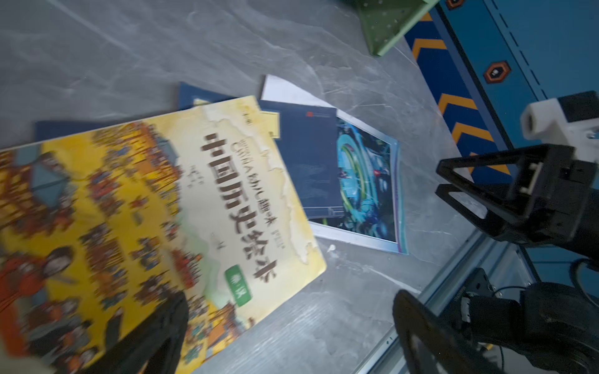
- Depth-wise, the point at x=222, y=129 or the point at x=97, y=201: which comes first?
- The point at x=97, y=201
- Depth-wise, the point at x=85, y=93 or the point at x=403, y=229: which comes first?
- The point at x=85, y=93
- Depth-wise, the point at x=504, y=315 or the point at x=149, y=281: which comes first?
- The point at x=149, y=281
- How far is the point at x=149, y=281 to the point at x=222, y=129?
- 13.4 cm
